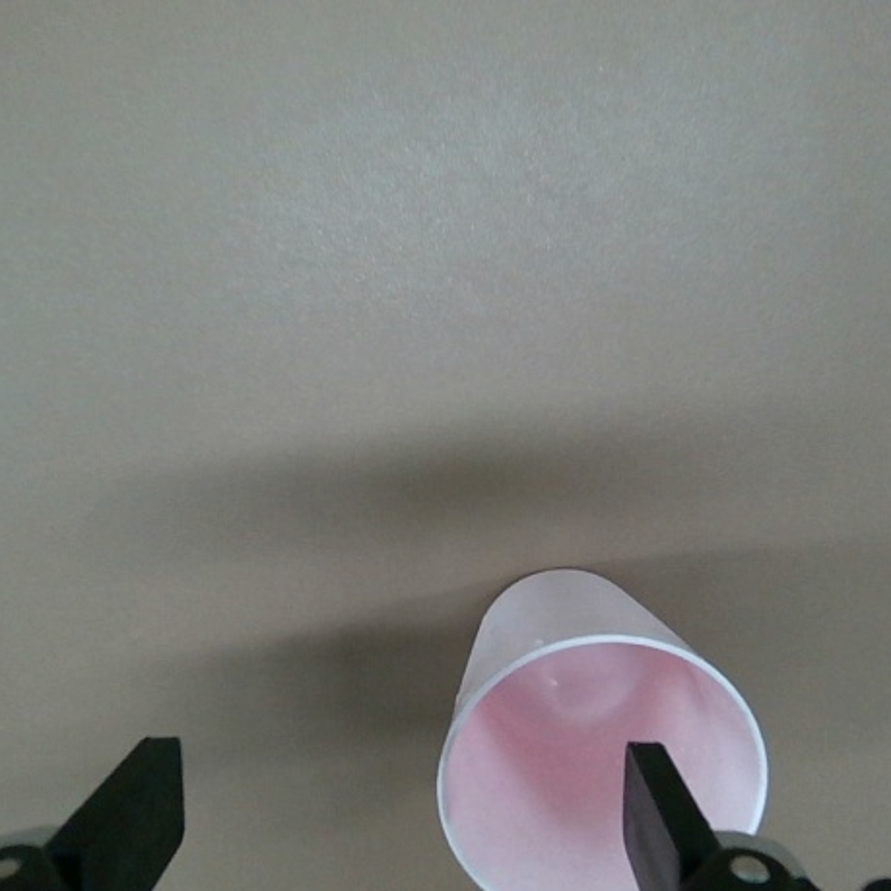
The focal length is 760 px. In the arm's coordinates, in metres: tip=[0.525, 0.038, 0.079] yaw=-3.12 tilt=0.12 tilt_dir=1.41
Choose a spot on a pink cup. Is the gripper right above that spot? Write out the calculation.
Pink cup: at (575, 674)
Going straight down, the gripper lands at: (428, 607)
Error right in the image: about 0.048 m
Error up in the image: about -0.024 m
Image right, in the arm's axes = (cos(yaw), sin(yaw)) = (cos(-3.12), sin(-3.12)) = (-1.000, -0.022)
Image up, in the arm's axes = (-sin(yaw), cos(yaw)) = (0.022, -1.000)
Move = error right * image right + error up * image up = 0.048 * (-1.000, -0.022) + (-0.024) * (0.022, -1.000) = (-0.049, 0.023) m
Target = tip + move = (0.525, 0.038) + (-0.049, 0.023) = (0.476, 0.061) m
Length of the move = sqrt((-0.049)^2 + 0.023^2) = 0.054 m
Lined up (within 0.02 m)? 0.054 >= 0.02, so no
